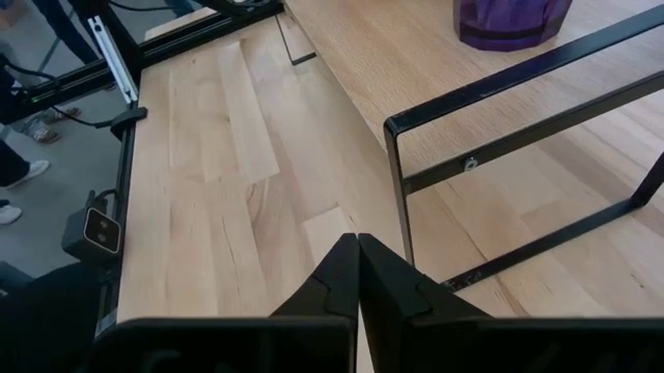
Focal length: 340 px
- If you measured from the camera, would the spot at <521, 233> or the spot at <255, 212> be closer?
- Depth-wise, of the spot at <521, 233> and the spot at <255, 212>, the nearer is the spot at <521, 233>.
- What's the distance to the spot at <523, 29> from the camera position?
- Looking through the camera, the spot at <523, 29> is about 19.1 cm away.
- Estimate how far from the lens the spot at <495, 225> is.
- Along the camera's viewing axis, the spot at <495, 225> is 29.3 cm out.
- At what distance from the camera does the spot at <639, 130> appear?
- The distance between the lens and the spot at <639, 130> is 31.6 cm.
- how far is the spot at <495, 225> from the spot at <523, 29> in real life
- Measured in 3D, the distance from the spot at <523, 29> to the spot at <495, 225> is 16.4 cm.
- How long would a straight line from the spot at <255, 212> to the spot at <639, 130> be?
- Taking depth into account, the spot at <255, 212> and the spot at <639, 130> are 38.8 cm apart.
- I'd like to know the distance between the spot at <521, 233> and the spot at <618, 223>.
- Between the spot at <521, 233> and the spot at <618, 223>, the distance is 7.5 cm.
